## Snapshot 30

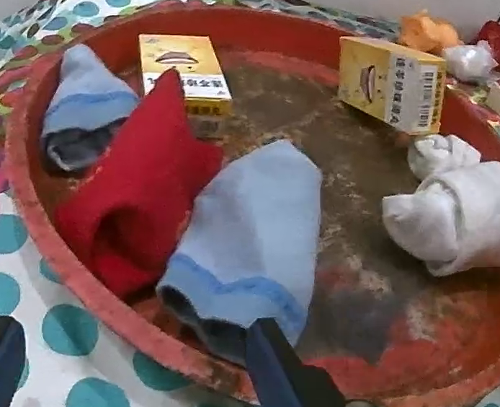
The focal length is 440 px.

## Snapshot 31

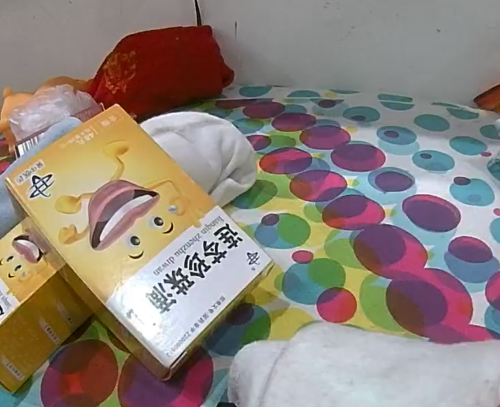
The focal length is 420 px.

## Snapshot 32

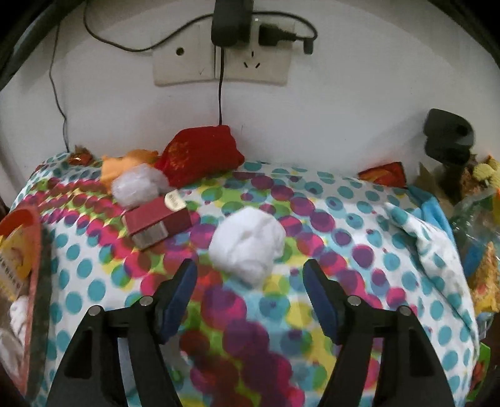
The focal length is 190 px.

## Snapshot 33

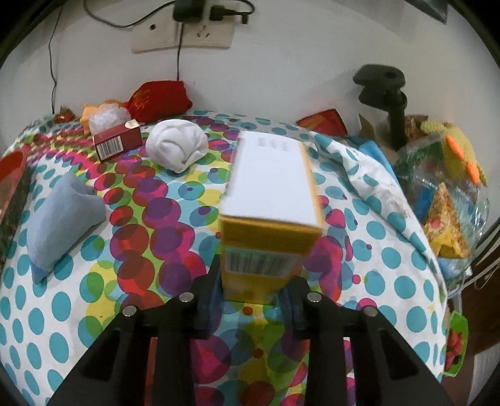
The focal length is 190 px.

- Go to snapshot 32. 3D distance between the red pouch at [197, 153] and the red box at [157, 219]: 3.5 in
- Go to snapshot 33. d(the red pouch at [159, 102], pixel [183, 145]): 5.5 in
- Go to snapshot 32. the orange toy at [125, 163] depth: 7.6 in
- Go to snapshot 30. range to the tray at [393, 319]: 8.1 in
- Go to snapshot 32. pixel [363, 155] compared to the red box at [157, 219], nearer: the red box at [157, 219]
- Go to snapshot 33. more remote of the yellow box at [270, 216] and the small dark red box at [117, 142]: the small dark red box
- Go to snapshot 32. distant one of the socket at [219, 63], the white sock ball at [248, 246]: the socket
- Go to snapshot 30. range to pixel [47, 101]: 8.6 in
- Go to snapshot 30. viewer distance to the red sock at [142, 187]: 6.4 in
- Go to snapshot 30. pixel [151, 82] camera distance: 9.8 in
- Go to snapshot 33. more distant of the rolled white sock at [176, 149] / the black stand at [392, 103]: the black stand
